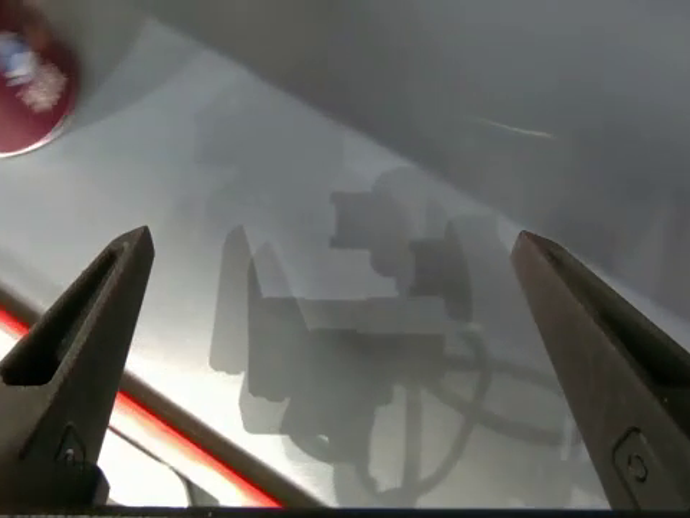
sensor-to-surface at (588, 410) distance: 9.5 centimeters
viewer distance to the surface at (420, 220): 22.0 centimeters
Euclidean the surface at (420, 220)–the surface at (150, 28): 17.0 centimeters
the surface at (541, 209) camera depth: 22.7 centimeters
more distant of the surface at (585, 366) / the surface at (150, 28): the surface at (150, 28)
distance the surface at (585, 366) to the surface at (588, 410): 0.9 centimeters
